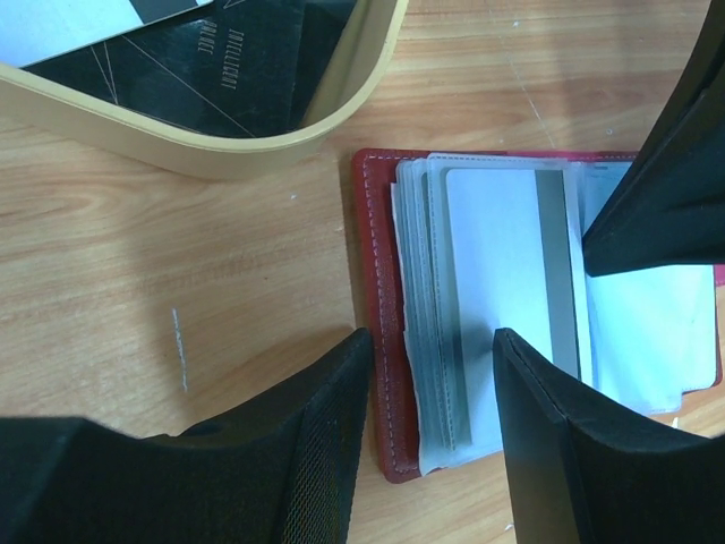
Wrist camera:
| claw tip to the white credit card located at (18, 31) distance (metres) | 0.120 |
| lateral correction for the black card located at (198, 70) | left |
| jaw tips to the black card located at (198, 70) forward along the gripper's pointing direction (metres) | 0.028 |
